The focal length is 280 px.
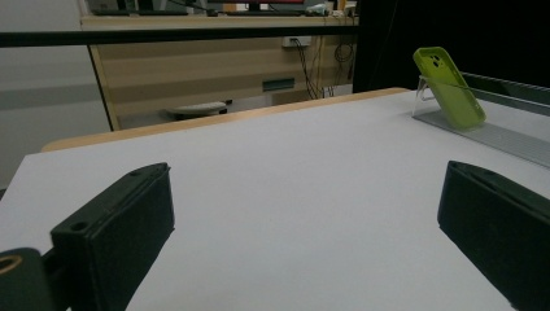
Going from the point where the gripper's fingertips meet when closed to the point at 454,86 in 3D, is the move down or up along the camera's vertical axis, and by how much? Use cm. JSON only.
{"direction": "up", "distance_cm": 11.2}

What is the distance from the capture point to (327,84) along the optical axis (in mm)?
1801

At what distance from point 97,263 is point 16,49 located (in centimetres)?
142.7

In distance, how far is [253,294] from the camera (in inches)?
7.44

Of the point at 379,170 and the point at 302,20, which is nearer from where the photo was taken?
the point at 379,170

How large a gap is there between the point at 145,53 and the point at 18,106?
539 millimetres

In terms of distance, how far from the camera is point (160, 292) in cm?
18.9

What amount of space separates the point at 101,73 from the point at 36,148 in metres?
0.430

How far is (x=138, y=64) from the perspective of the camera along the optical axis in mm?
1283

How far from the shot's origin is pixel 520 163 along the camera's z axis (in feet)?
1.157

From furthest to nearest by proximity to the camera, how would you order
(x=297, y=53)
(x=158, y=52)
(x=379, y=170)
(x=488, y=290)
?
1. (x=297, y=53)
2. (x=158, y=52)
3. (x=379, y=170)
4. (x=488, y=290)

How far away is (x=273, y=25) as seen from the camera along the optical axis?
1.418 meters

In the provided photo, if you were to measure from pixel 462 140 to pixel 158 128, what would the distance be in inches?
19.28

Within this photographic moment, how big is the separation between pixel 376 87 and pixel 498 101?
1.196 metres

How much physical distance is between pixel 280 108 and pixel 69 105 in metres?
1.088

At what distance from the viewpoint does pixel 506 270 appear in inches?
2.84

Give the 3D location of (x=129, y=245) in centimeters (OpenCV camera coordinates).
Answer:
(-3.5, 2.2, 6.7)

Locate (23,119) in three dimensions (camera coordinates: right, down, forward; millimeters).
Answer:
(-1034, -147, 1148)

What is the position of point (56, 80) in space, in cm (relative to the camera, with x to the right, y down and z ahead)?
(-89.8, -30.6, 114.5)

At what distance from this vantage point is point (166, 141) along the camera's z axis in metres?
0.398

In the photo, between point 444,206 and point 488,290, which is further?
point 488,290

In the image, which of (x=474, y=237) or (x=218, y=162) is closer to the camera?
(x=474, y=237)

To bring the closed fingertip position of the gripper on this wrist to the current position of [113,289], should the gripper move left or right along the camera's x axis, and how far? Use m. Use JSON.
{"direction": "left", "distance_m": 0.045}

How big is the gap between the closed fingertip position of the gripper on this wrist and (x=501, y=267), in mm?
68

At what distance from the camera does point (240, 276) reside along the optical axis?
201 millimetres

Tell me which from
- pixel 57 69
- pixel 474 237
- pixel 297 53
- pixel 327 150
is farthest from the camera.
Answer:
pixel 297 53

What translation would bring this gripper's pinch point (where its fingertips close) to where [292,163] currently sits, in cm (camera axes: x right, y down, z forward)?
(1.2, 0.3, 23.5)
